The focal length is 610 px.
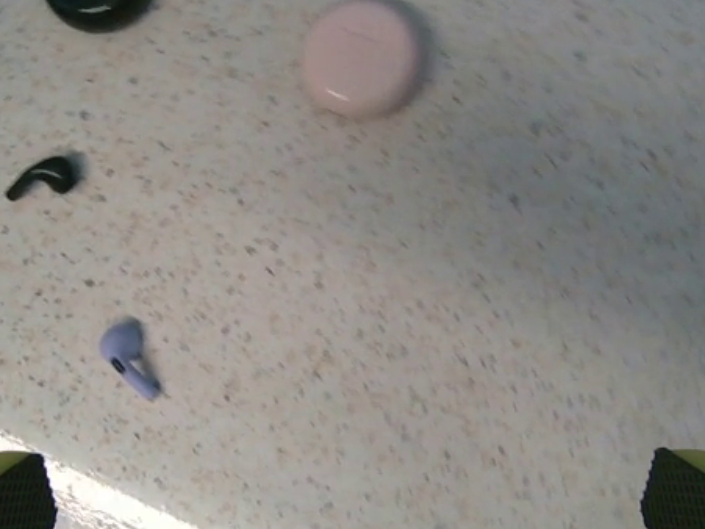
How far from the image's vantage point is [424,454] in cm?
24.3

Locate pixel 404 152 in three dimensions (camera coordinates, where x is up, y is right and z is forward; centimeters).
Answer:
(4.7, 2.1, 25.6)

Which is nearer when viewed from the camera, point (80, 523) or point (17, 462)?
point (17, 462)

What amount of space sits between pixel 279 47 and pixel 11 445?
0.203m

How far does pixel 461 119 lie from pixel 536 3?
60mm

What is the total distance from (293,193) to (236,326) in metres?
0.060

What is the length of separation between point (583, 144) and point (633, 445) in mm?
121

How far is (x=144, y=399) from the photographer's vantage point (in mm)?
251

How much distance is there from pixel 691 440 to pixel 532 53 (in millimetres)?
167

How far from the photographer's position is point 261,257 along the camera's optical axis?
254 millimetres

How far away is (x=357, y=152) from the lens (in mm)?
257

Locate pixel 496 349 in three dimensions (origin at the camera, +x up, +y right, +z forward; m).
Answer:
(-0.034, 0.057, 0.246)

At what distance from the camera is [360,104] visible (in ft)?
0.791

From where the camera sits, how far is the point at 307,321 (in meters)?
0.251

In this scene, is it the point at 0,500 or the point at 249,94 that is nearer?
the point at 0,500

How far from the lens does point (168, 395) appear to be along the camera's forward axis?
250mm

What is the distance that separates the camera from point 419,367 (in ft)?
0.809

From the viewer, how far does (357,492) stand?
0.243 m

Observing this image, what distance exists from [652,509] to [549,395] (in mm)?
154

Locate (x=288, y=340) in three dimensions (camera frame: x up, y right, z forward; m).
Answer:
(-0.031, -0.026, 0.250)

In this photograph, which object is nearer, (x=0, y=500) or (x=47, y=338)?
(x=0, y=500)
